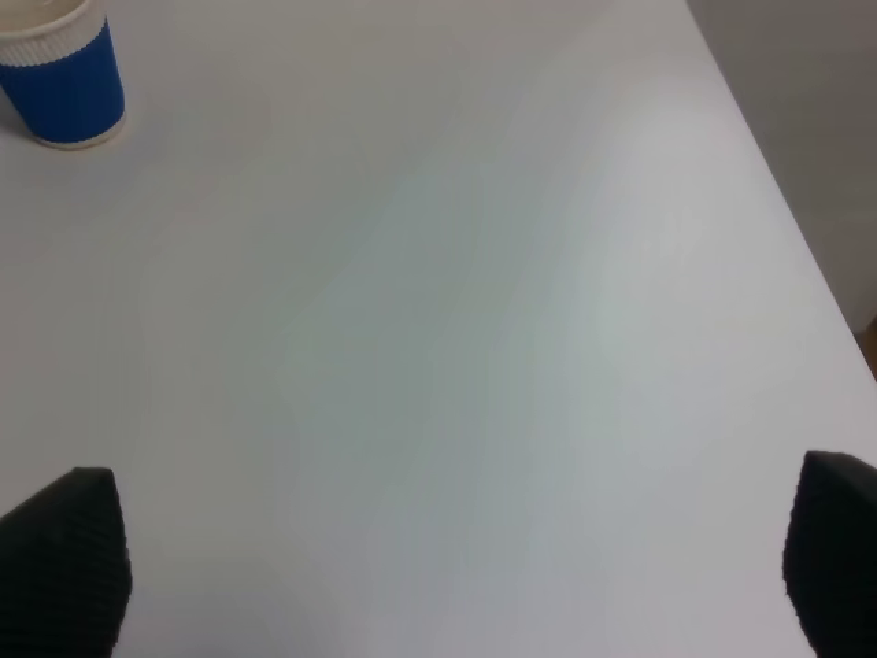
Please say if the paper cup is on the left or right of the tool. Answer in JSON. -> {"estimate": "left"}
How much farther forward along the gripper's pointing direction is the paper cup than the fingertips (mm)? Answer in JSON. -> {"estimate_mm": 384}
